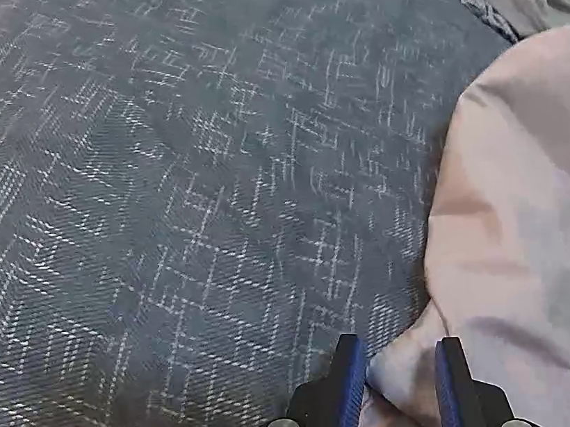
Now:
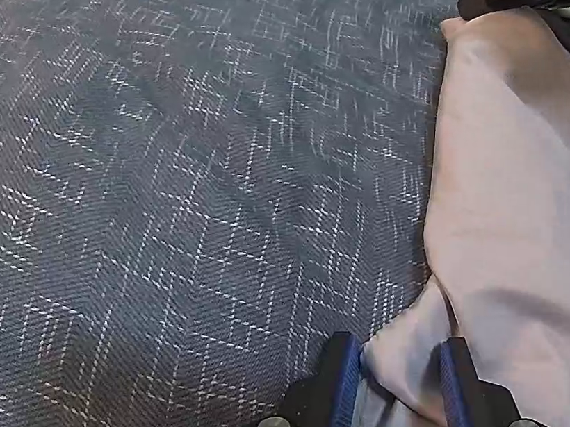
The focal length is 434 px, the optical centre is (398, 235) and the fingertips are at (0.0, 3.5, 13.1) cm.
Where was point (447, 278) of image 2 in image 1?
[444, 303]
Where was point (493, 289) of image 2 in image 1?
[489, 315]
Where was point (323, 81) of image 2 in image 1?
[322, 121]
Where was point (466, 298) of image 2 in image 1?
[463, 322]
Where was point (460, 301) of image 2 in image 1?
[457, 325]
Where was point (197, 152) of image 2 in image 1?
[207, 189]
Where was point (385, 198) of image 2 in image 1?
[379, 232]
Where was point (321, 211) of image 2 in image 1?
[321, 243]
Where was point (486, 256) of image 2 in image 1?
[484, 284]
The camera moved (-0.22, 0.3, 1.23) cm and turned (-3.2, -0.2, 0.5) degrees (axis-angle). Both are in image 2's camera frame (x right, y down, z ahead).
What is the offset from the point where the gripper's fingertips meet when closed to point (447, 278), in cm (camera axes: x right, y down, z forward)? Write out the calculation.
In image 1: (444, 303)
Lens distortion: small
Corrected for the turn = (444, 303) rotated by (3.2, 0.2, -0.5) degrees = (446, 278)
Disparity in x = 446 - 447 = -1 px, too small to triangulate
Depth ≈ 13.5 cm
Right of the camera = (x - centre x) * depth / focal length = (447 - 398) * 13.5 / 434 = 1.5 cm
Down from the camera = (y - centre y) * depth / focal length = (278 - 235) * 13.5 / 434 = 1.3 cm
Offset = (right, down, depth) - fingertips = (1.5, 1.3, 13.5) - (0.0, 3.5, 13.1) = (1.5, -2.2, 0.4) cm
Would closing now pinch that exact spot? no
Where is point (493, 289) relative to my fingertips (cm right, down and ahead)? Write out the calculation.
In image 1: (489, 315)
Lens distortion: small
Corrected for the turn = (489, 315) rotated by (3.2, 0.2, -0.5) degrees = (490, 289)
Disparity in x = 490 - 493 = -3 px, too small to triangulate
Depth ≈ 14.0 cm
Right of the camera = (x - centre x) * depth / focal length = (493 - 398) * 14.0 / 434 = 3.1 cm
Down from the camera = (y - centre y) * depth / focal length = (289 - 235) * 14.0 / 434 = 1.7 cm
Offset = (right, down, depth) - fingertips = (3.1, 1.7, 14.0) - (0.0, 3.5, 13.1) = (3.1, -1.8, 0.9) cm
Would closing now pinch that exact spot? maybe
